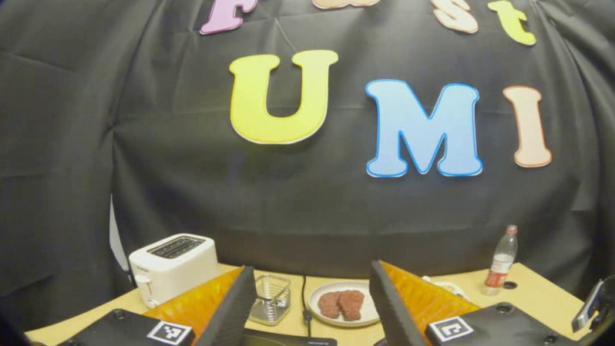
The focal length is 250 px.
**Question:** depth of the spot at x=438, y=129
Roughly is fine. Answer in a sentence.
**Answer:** The distance from the camera to the spot at x=438, y=129 is 66 centimetres.

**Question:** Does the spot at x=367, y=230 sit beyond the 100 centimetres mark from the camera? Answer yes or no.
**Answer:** no

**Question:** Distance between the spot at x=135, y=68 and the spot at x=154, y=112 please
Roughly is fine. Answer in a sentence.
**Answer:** The actual distance between the spot at x=135, y=68 and the spot at x=154, y=112 is close to 29 centimetres.

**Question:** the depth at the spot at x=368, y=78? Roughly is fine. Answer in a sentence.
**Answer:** The estimated depth of the spot at x=368, y=78 from the camera is 68 centimetres.

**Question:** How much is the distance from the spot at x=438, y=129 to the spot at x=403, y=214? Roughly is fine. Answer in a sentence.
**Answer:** The segment joining the spot at x=438, y=129 and the spot at x=403, y=214 has a length of 31 centimetres.

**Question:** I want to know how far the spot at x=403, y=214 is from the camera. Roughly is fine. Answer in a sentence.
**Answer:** The distance between the camera and the spot at x=403, y=214 comes out to 67 centimetres.

